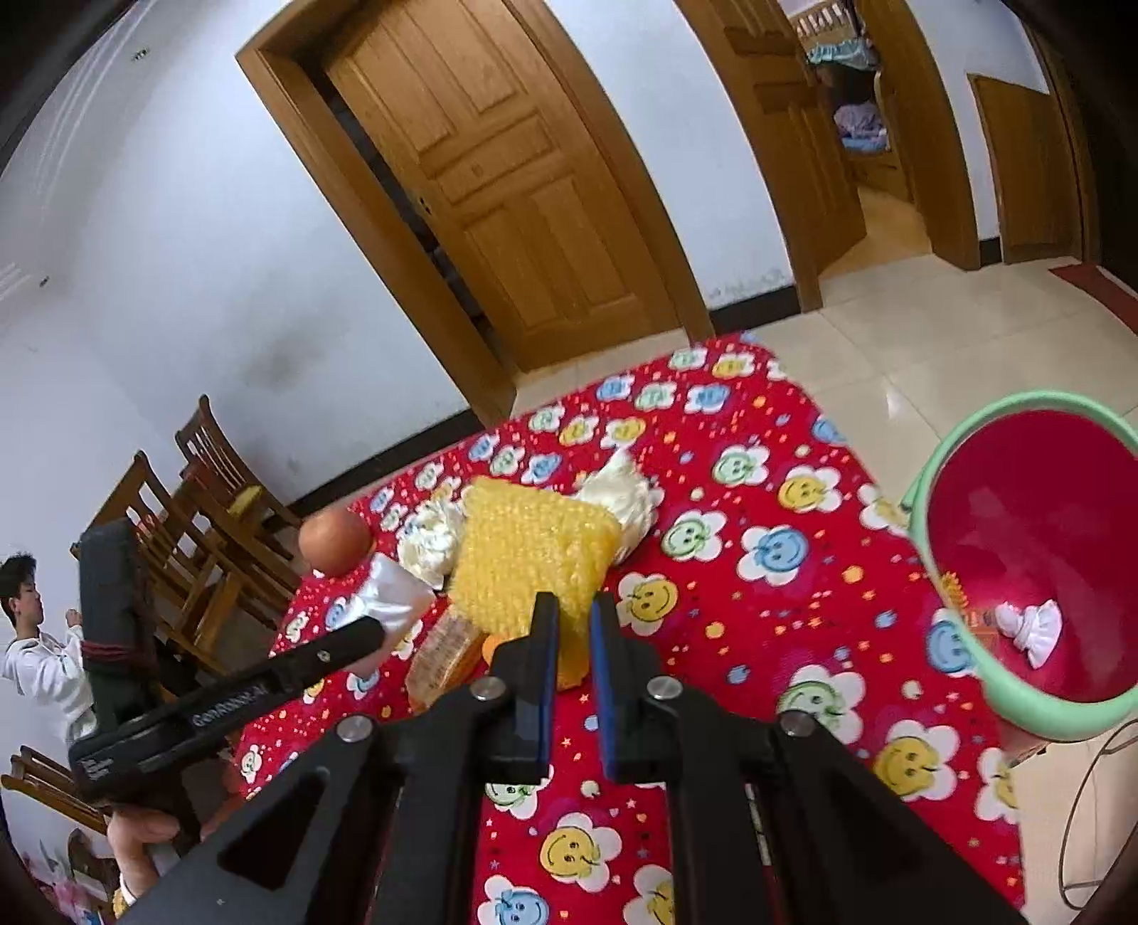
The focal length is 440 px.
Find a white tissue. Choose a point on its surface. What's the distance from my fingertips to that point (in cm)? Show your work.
Where the fingertips would meet: at (573, 614), depth ≈ 12.9 cm
White tissue: at (618, 486), depth ≈ 24.4 cm
Forward = object depth - fingertip depth = 24.4 - 12.9 = 11.5 cm
Right of the fingertips ≈ 2.6 cm
Down from the fingertips ≈ -4.1 cm
Distance = √(forward² + right² + down²) = √(11.5² + 2.6² + (-4.1)²) = 12.5 cm
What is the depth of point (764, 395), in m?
0.298
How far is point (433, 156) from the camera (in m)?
1.267
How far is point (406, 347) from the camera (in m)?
1.527
